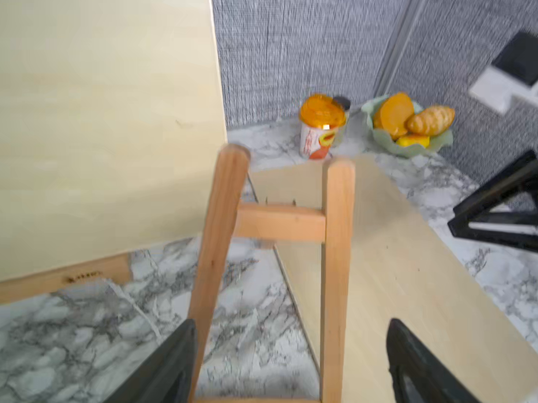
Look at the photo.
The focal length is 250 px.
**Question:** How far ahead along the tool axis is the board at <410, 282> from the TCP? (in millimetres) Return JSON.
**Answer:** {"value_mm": 218}

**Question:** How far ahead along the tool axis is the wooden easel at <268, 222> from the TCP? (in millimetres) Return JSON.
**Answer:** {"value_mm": 73}

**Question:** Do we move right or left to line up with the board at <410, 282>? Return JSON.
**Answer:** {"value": "right"}

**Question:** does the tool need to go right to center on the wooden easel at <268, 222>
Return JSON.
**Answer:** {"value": false}

